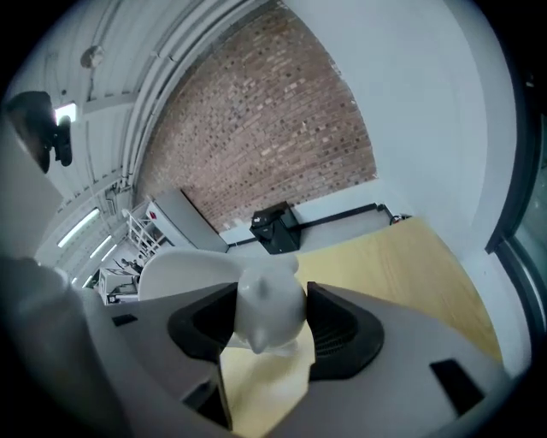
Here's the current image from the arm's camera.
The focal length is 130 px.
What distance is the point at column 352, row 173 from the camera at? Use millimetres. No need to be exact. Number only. 1189
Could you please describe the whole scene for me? A gripper with dark fingertips is holding a rounded white object above a light wood-coloured surface. Behind it are a brick wall, white walls and a boxy black object. On the left, a white ceiling with pipes and lit strip lights stretches over a room with more equipment.
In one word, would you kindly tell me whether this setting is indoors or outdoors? Indoors
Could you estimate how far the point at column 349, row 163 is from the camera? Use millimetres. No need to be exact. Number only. 1142
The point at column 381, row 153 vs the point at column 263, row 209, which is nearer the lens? point at column 381, row 153
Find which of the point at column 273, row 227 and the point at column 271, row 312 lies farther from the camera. point at column 273, row 227
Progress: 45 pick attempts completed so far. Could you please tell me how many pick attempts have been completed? 45 pick attempts
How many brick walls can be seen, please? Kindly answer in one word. One
